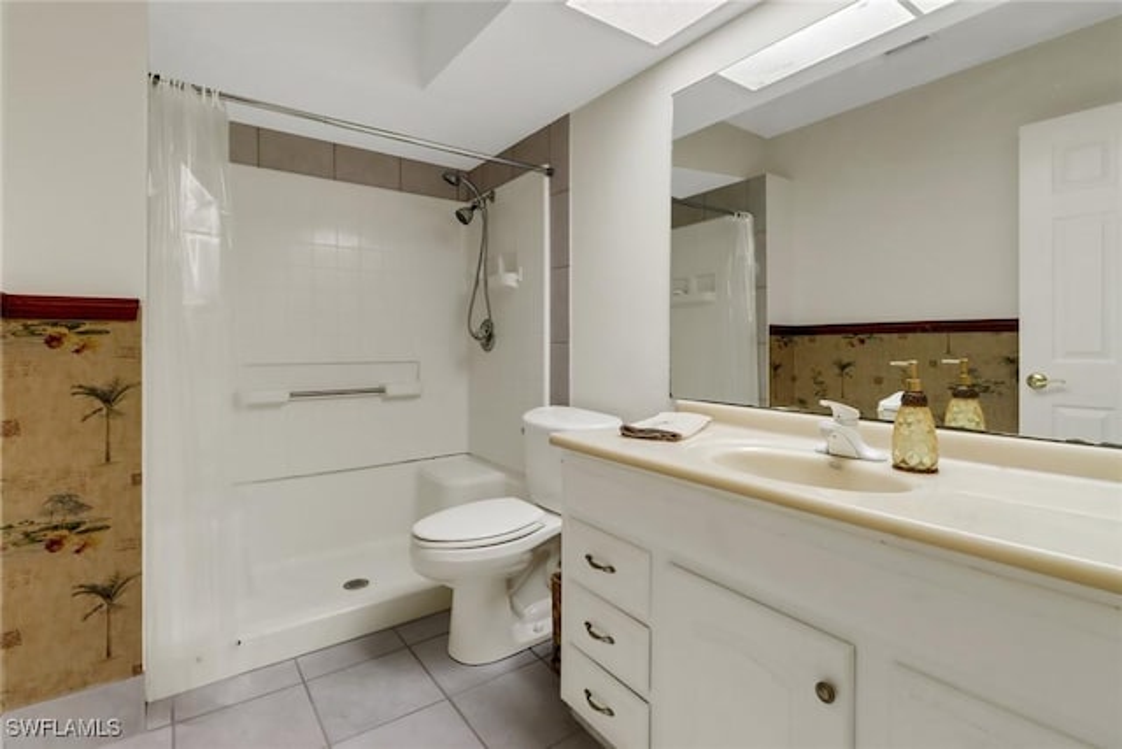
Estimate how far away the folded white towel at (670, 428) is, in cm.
139.9
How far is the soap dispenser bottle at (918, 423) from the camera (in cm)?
101.1
